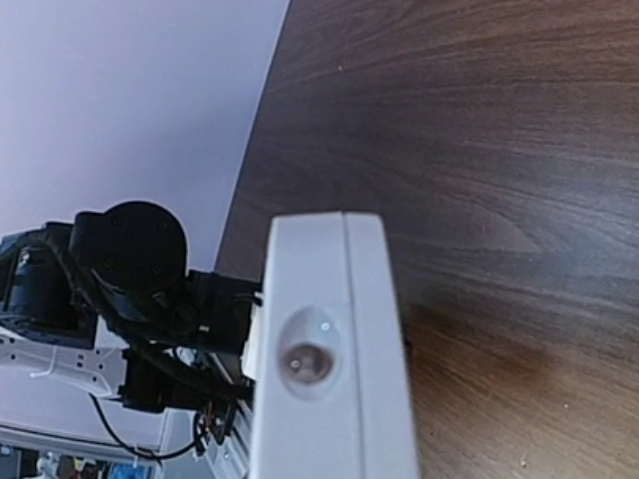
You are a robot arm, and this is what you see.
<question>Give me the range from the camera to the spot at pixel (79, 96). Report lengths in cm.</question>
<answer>77.0 centimetres</answer>
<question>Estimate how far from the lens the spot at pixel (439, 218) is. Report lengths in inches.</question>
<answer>14.9 inches</answer>
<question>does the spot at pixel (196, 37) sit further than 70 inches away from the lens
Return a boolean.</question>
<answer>false</answer>
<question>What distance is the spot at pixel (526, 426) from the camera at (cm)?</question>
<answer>27.1 centimetres</answer>
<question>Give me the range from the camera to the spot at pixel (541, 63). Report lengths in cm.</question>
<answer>31.1 centimetres</answer>
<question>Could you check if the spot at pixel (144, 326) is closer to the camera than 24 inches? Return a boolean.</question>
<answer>true</answer>
